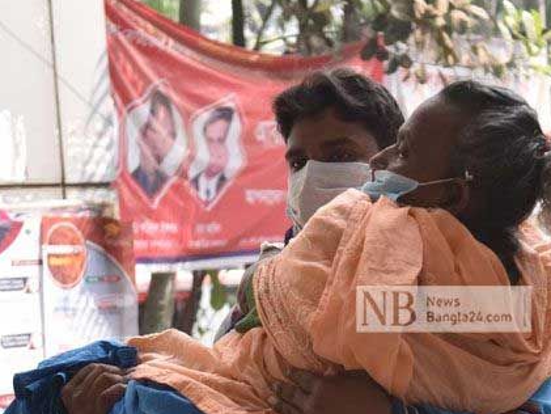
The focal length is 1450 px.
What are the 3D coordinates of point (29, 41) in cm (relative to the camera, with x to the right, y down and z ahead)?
(-82, -55, 493)

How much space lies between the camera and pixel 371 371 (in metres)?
1.86

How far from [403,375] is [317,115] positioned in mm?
1021

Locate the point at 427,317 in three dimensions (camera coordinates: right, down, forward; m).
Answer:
(0.20, 0.14, 1.86)

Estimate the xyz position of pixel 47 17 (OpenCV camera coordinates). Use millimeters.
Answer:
(-769, -638, 5006)

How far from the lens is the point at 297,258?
1.94 m

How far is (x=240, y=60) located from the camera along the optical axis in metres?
6.41

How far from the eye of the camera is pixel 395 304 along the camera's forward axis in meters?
1.83

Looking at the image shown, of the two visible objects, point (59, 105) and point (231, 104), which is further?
point (231, 104)

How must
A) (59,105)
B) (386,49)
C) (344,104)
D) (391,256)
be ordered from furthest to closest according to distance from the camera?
(386,49)
(59,105)
(344,104)
(391,256)

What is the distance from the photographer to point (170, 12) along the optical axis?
18796 millimetres

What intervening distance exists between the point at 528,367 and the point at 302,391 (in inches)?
12.9

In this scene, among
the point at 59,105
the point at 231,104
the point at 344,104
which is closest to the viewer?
the point at 344,104

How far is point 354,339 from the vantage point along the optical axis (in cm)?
183

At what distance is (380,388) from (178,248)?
4215mm

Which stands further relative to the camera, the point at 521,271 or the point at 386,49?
the point at 386,49

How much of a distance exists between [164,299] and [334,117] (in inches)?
148

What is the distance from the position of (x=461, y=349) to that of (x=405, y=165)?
264mm

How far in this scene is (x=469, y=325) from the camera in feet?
6.22

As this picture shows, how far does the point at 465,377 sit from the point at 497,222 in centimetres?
23

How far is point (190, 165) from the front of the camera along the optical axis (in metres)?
6.06

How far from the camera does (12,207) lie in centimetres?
481

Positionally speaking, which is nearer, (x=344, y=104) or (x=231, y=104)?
(x=344, y=104)
